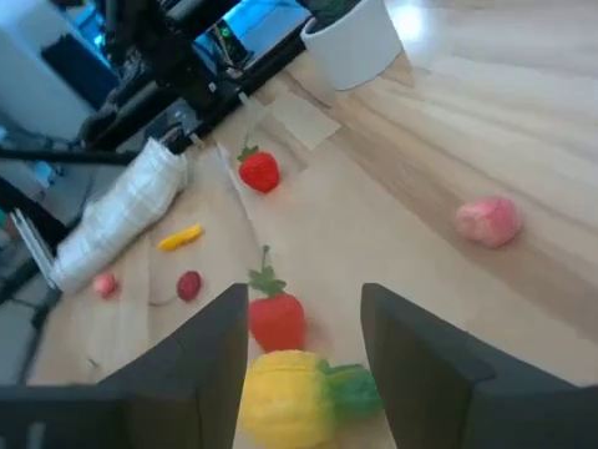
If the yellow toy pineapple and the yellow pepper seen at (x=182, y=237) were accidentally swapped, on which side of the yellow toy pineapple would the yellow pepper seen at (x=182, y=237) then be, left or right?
Right.
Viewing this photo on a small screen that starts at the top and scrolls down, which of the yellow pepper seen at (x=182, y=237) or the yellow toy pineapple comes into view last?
The yellow toy pineapple.
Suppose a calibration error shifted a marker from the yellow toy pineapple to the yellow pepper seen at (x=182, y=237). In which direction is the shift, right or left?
Left.
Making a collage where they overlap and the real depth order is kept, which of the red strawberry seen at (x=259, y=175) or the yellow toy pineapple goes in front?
The yellow toy pineapple.
